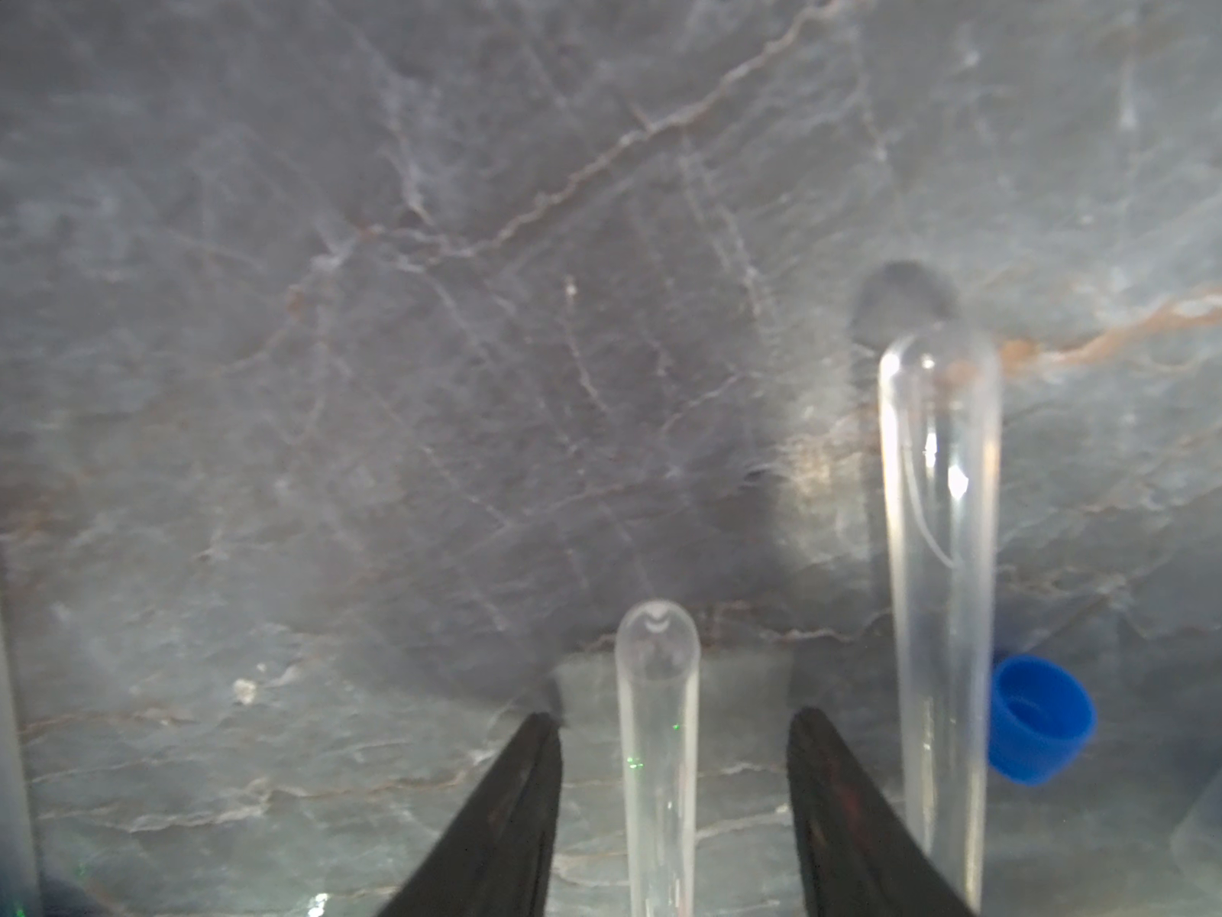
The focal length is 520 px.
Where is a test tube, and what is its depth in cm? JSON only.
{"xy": [655, 651], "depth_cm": 9.1}
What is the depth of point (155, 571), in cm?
8.0
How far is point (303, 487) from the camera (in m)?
0.074
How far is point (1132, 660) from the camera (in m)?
0.098
